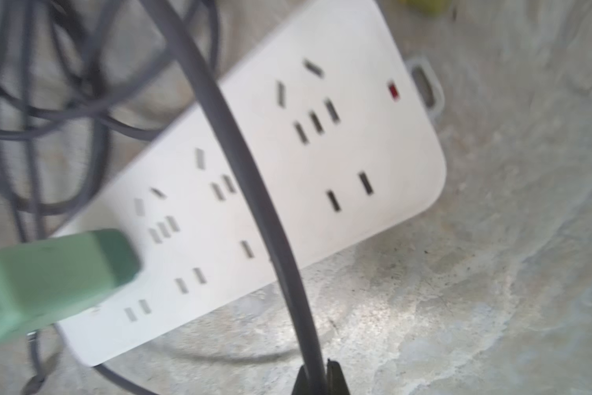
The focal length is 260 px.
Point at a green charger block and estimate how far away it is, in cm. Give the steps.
Location: (26, 285)
Edges: (26, 243), (54, 322)
Apparent size = sqrt((54 - 26)^2 + (322 - 243)^2) = 84 px
Real size: about 3.2 cm
Depth = focal length * real size / apparent size = 260 * 3.2 / 84 = 9.9 cm
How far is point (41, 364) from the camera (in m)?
0.235
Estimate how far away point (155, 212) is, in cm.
12.1
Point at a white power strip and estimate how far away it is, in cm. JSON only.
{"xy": [328, 108], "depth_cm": 8.8}
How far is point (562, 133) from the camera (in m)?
0.095
